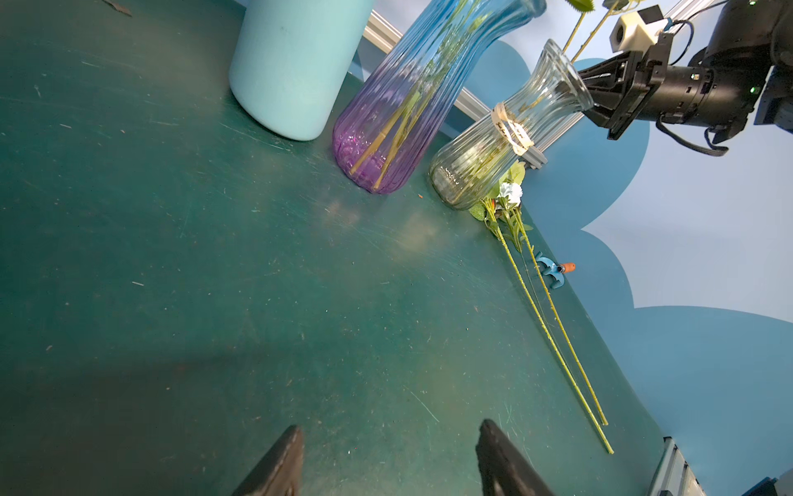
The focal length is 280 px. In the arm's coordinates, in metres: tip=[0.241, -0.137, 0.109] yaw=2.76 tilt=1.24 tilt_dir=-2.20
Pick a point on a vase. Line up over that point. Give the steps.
Vase: pixel (389, 122)
Spot straight below the gripper: (290, 455)
Offset right in the image ≈ 0.012 m
Offset up in the image ≈ 0.255 m
Image right, in the arm's axes = (cos(yaw), sin(yaw)) = (cos(2.76), sin(2.76)) = (-0.928, 0.372)
Image up, in the arm's axes = (-sin(yaw), cos(yaw)) = (-0.372, -0.928)
Move = offset right * image right + offset up * image up = 0.012 * (-0.928, 0.372) + 0.255 * (-0.372, -0.928) = (-0.106, -0.232) m
Goal = tip + move = (0.241, -0.137) + (-0.106, -0.232) = (0.135, -0.369) m
Length of the move = sqrt((-0.106)^2 + (-0.232)^2) = 0.255 m
Lined up to begin with (within 0.02 m)? 0.255 >= 0.02, so no
